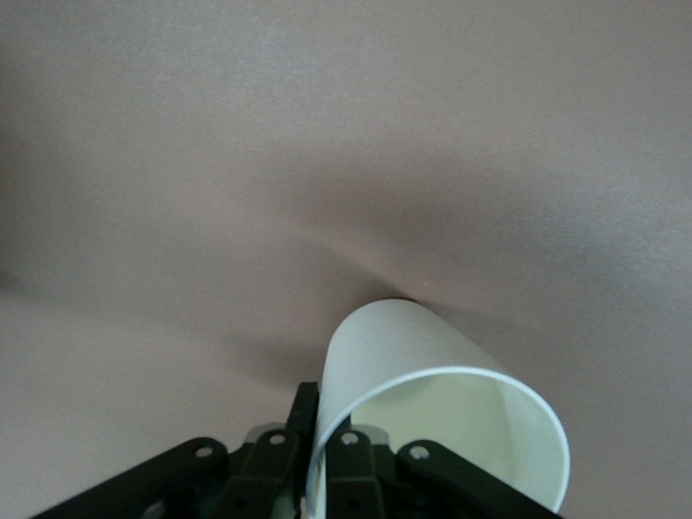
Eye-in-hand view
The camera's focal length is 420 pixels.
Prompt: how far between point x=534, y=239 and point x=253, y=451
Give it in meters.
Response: Just about 0.142 m.

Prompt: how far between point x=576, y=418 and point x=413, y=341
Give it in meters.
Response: Just about 0.130 m.

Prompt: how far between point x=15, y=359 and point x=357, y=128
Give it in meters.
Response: Just about 0.205 m.

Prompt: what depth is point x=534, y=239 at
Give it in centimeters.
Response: Roughly 18.3 cm.

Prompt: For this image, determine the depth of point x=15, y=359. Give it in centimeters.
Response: Roughly 21.1 cm.

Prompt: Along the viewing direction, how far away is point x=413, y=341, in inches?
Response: 5.3 in.

